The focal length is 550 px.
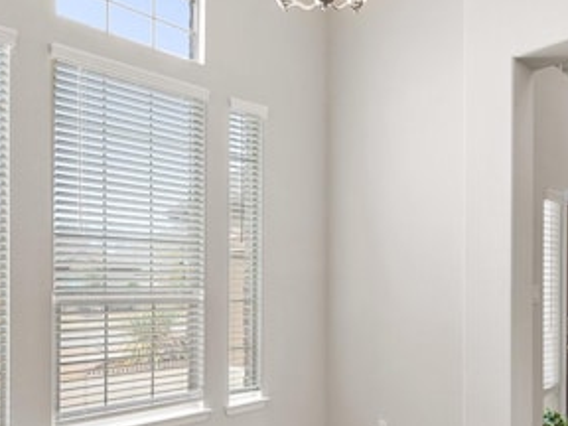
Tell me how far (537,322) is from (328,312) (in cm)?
160

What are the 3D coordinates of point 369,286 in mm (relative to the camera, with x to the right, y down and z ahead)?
(625, 534, 3877)

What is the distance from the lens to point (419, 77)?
3.73m

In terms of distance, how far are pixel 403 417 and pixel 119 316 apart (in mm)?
1930

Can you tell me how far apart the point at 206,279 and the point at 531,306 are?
1981 mm

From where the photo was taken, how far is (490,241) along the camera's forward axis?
2948mm

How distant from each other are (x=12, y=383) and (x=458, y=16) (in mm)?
3262

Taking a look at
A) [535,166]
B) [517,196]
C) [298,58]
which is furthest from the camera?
[298,58]

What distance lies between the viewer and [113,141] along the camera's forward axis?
3.29m

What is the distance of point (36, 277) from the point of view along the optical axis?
2937 millimetres

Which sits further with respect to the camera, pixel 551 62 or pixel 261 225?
pixel 261 225

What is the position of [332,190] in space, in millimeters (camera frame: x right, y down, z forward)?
(386, -156, 4239)

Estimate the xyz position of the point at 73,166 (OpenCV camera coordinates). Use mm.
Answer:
(-1081, -220, 3145)

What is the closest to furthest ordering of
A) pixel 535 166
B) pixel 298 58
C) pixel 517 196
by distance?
pixel 517 196
pixel 535 166
pixel 298 58

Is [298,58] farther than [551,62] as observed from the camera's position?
Yes

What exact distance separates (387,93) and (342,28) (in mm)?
718

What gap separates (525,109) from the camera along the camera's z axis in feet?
9.93

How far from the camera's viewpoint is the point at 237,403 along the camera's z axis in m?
3.62

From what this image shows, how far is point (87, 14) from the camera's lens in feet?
11.1

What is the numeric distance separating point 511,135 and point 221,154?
1.78m

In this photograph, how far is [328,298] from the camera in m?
4.18

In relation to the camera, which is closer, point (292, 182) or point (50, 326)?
point (50, 326)

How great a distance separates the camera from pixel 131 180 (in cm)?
333
